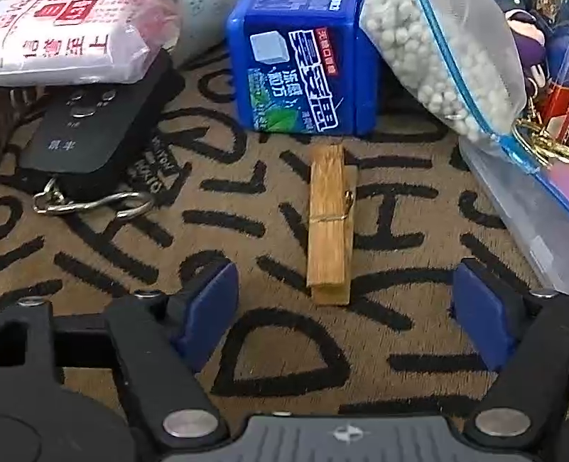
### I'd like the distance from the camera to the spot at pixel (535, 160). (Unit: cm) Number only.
16.6

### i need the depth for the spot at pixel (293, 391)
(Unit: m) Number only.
0.149

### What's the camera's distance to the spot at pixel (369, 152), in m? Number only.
0.205

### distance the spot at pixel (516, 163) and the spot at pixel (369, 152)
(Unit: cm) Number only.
6.0

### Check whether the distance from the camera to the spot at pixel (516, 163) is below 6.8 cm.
No

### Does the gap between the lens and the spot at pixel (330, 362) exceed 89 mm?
Yes

